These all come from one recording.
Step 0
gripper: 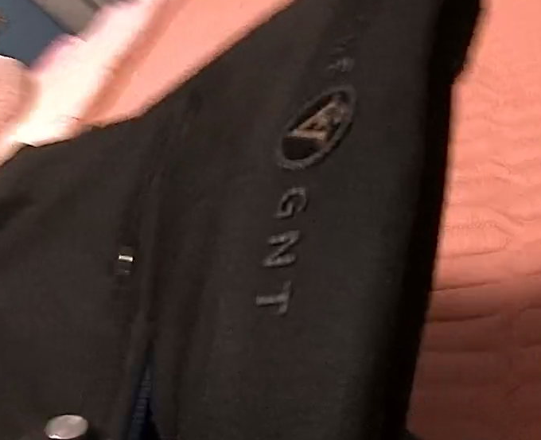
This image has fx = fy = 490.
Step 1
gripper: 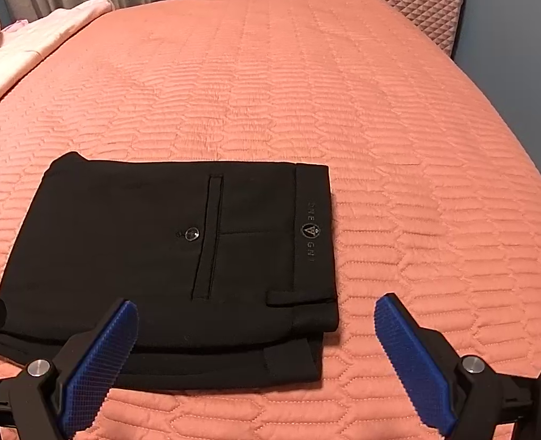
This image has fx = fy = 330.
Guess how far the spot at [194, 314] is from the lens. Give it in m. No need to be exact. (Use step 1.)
I'd estimate 0.28 metres.
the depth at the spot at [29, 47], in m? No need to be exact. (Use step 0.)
Maybe 1.87 metres.
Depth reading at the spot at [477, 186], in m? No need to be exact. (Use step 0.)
Around 0.26 metres.
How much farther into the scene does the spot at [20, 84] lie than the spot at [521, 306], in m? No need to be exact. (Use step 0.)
The spot at [20, 84] sits 0.90 metres further back.
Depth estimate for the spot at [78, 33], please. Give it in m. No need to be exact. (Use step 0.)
1.98 metres.
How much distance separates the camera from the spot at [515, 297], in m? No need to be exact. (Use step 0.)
Approximately 0.21 metres.
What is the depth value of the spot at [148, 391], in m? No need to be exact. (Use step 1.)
Roughly 0.26 metres from the viewpoint.
